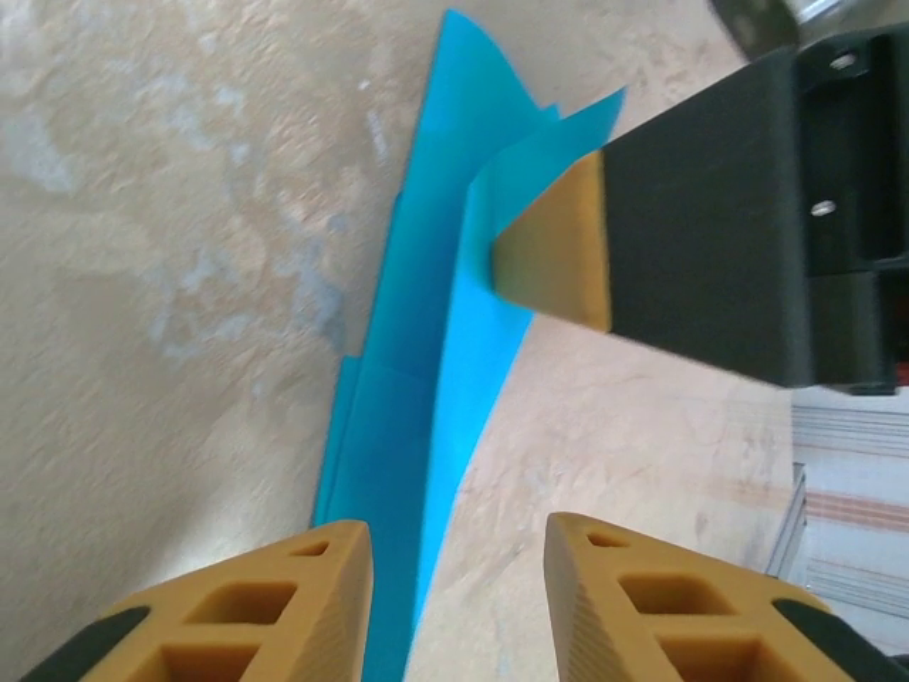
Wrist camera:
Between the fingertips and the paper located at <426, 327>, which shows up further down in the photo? the fingertips
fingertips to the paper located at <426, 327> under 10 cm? yes
